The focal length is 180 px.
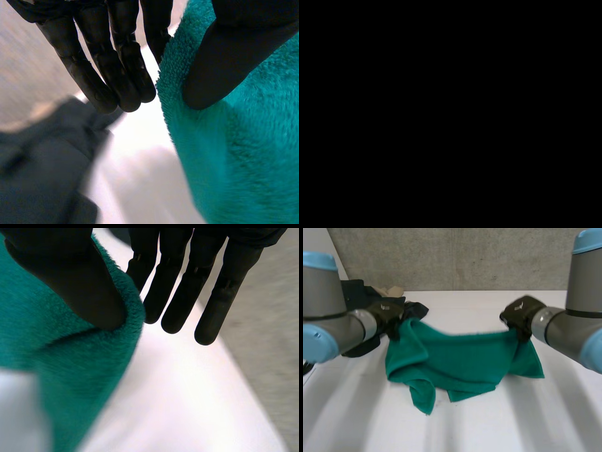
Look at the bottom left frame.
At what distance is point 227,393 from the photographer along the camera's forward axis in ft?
1.639

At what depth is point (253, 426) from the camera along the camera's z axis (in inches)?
20.22

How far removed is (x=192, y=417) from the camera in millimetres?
369

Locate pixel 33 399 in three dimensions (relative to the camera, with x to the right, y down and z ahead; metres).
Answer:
(-0.139, 0.073, 0.220)

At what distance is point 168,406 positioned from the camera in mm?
342

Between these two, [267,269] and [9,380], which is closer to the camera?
[9,380]

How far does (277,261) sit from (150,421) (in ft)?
1.747

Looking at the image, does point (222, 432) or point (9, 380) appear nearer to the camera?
point (9, 380)

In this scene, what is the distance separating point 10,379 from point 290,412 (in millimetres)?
723

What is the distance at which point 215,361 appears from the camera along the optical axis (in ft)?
1.777

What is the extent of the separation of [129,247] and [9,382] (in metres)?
0.475

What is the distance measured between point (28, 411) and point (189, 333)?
1.357 feet

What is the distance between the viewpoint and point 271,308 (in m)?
0.533

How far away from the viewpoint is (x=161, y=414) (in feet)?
1.061

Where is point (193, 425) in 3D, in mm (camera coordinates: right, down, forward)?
(90, 172, 361)

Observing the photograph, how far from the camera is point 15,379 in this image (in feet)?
0.718

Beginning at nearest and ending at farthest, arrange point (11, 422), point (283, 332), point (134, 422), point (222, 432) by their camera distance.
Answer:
1. point (11, 422)
2. point (134, 422)
3. point (222, 432)
4. point (283, 332)

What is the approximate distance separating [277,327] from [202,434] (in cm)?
39.1

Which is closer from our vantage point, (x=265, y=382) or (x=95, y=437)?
(x=95, y=437)

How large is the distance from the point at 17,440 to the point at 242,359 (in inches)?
24.65

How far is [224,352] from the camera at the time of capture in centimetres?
61.4

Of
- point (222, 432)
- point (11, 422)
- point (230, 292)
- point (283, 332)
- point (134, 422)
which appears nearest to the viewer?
point (230, 292)

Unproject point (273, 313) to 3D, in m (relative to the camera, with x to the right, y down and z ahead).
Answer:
(0.367, -0.074, 0.533)
